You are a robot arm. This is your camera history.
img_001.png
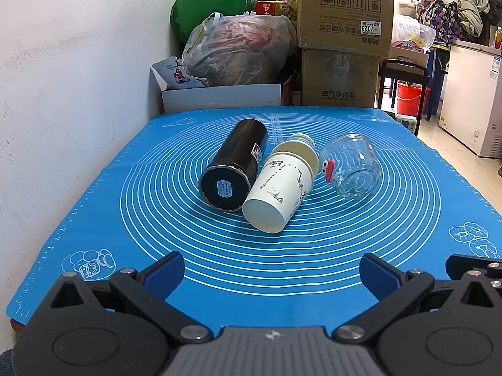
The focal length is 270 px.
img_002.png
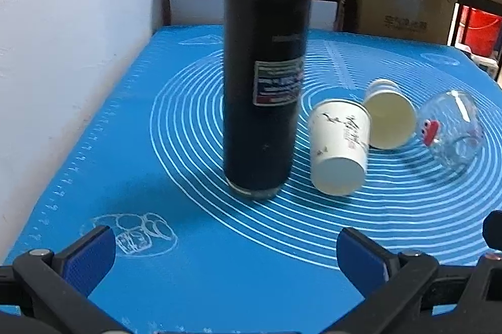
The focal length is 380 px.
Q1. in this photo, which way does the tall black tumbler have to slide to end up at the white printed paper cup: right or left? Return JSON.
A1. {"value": "right"}

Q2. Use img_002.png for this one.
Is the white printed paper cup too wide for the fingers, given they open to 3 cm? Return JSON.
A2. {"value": true}

